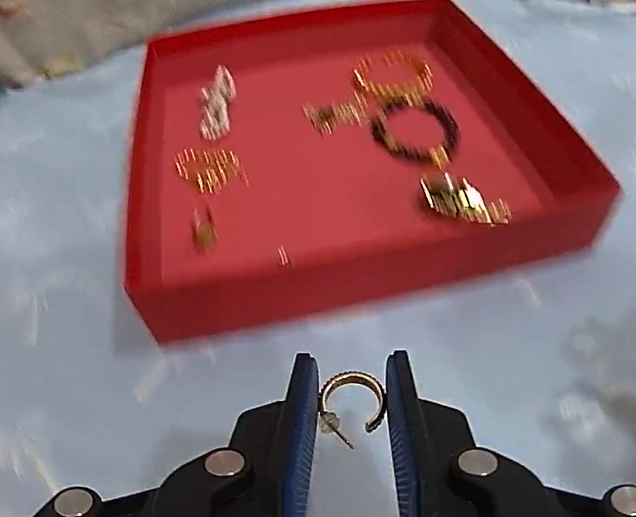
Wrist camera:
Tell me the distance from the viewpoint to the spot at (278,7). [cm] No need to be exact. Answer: 45 centimetres
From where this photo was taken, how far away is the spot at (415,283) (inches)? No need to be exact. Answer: 9 inches
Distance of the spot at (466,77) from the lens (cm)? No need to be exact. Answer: 36 centimetres
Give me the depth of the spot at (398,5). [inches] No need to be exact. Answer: 14 inches
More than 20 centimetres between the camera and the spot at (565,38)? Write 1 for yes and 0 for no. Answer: 1
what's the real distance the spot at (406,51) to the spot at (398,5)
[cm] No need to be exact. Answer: 4 centimetres
